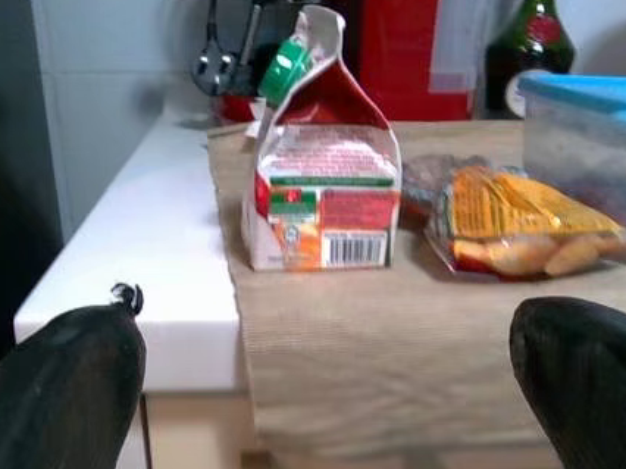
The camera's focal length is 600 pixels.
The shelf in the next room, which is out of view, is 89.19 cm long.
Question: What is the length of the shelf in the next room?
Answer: 89.19 cm

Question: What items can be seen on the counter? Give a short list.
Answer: Carton, yellow snack packet, plastic tub, bottle, tan mat

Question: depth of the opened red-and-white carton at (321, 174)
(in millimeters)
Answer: 266 mm

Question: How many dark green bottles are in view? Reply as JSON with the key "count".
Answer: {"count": 1}

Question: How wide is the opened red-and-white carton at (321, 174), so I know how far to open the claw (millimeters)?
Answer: 62 mm

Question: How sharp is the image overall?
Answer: Somewhat blurry and grainy

